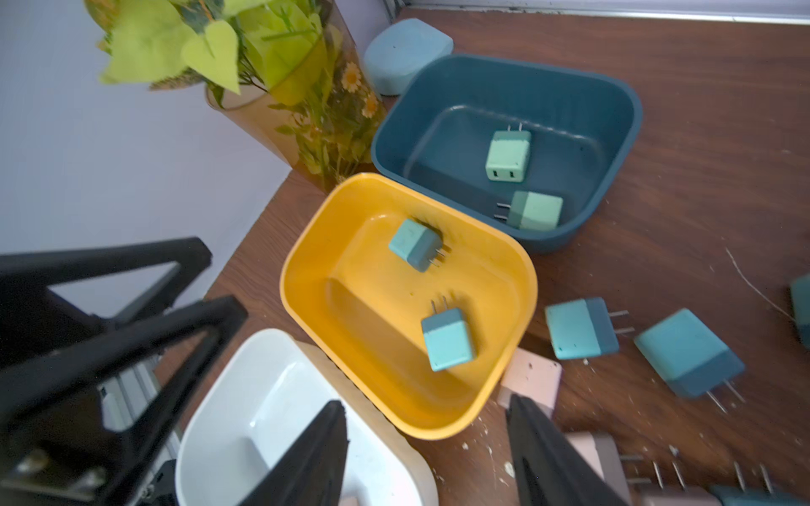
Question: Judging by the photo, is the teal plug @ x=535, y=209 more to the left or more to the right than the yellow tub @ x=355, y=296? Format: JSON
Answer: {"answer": "right"}

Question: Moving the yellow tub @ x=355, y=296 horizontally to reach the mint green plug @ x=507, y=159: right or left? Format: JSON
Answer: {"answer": "right"}

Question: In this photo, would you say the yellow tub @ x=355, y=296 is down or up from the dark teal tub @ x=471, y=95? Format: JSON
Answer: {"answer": "down"}

